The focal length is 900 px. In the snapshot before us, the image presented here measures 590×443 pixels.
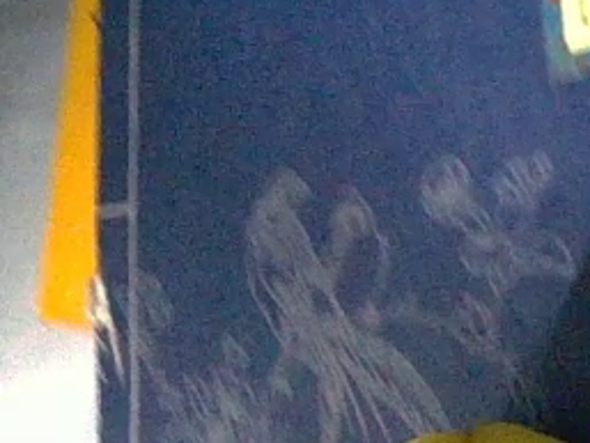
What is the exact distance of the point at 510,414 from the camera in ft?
0.305

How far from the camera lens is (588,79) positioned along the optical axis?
0.286ft

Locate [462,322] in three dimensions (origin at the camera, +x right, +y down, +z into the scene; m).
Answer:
(0.018, 0.011, 0.097)

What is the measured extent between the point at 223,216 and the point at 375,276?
2.5cm

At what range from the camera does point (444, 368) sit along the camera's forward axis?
0.322 feet

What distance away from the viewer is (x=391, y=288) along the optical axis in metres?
0.103

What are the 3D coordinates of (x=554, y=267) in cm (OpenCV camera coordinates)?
(2.6, 0.5, 9.0)

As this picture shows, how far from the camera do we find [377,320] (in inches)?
4.11

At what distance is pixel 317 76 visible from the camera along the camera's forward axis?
0.111 m

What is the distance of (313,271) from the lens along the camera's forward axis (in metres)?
0.111

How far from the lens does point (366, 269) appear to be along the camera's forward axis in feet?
0.347

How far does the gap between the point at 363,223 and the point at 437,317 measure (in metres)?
0.015

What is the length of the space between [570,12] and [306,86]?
1.43 inches
